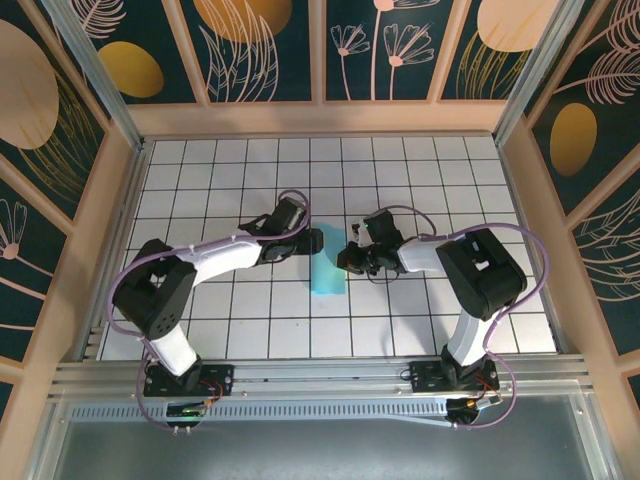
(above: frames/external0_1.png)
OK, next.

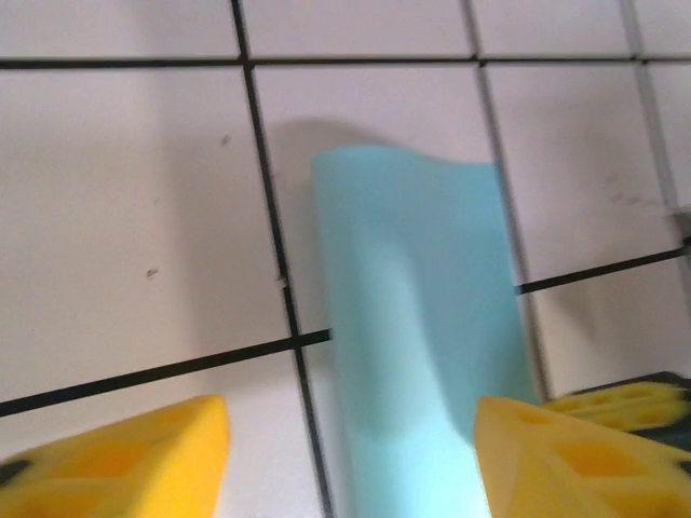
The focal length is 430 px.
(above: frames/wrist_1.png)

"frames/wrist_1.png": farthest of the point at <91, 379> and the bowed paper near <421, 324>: bowed paper near <421, 324>
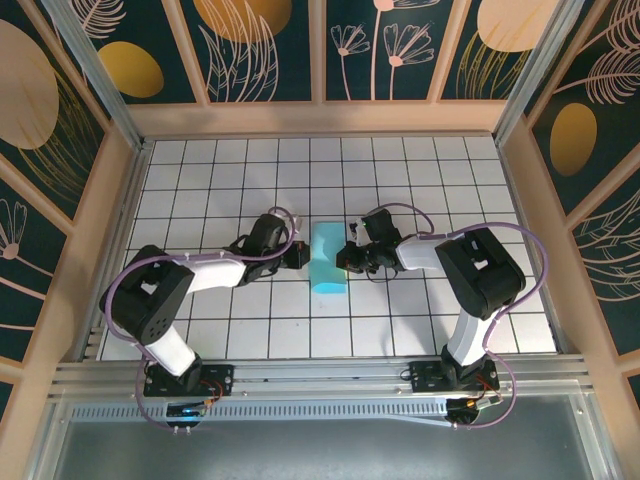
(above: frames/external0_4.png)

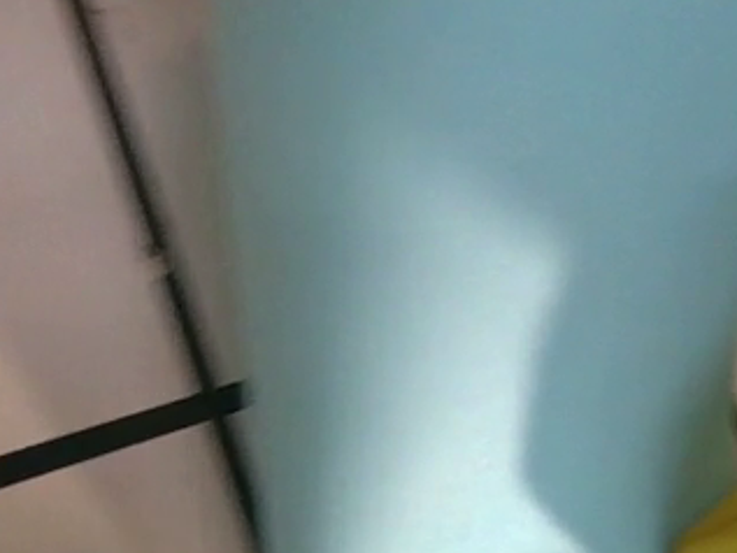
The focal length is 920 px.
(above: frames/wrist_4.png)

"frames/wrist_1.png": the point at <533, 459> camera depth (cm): 6.7
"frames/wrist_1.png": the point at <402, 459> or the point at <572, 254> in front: point at <402, 459>
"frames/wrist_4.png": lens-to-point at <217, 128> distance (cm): 14.1
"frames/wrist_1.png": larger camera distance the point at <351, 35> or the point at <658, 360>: point at <658, 360>
